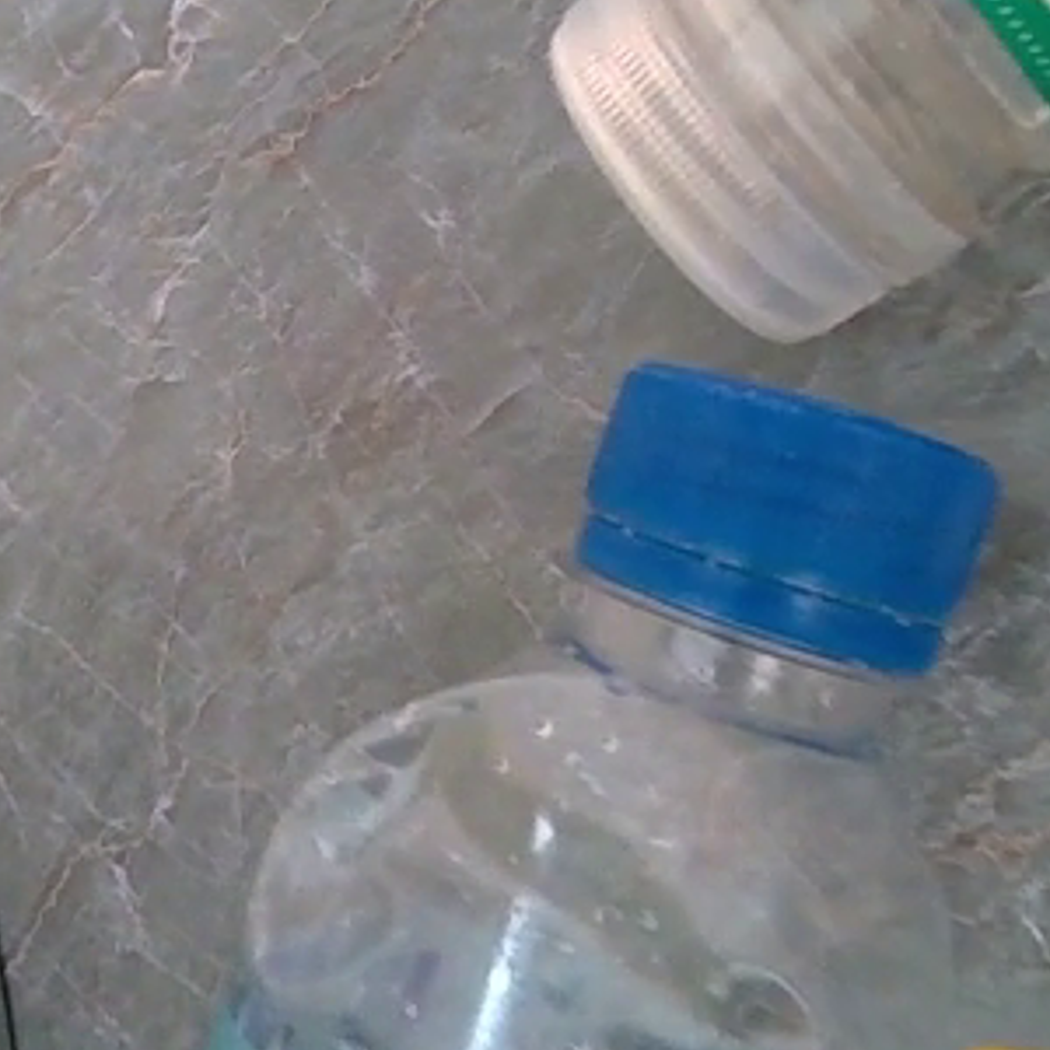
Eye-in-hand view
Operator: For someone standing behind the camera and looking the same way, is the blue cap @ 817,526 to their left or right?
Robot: Right
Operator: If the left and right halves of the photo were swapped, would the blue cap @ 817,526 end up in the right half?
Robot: No
